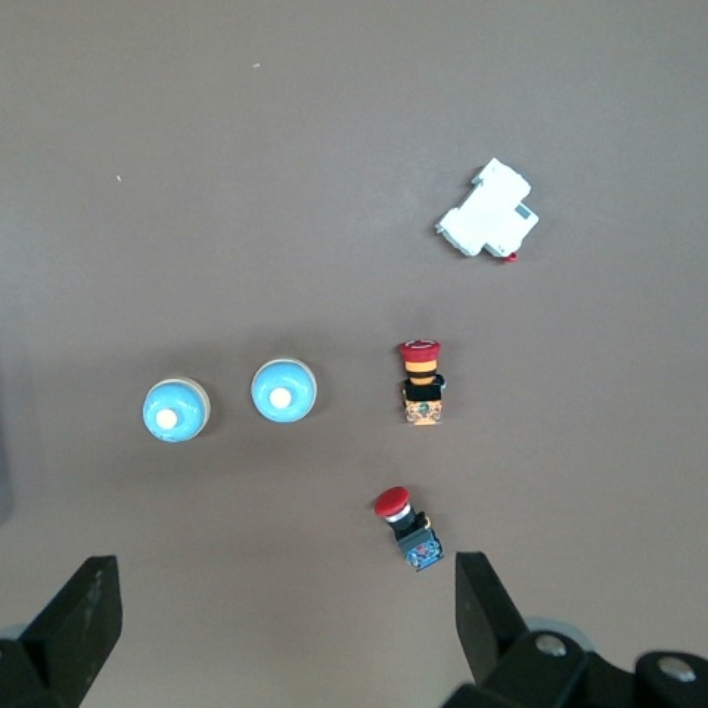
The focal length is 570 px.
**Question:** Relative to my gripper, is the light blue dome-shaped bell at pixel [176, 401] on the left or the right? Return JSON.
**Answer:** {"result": "left"}

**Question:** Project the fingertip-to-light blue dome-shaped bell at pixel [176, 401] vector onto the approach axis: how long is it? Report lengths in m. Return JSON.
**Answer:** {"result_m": 0.369}

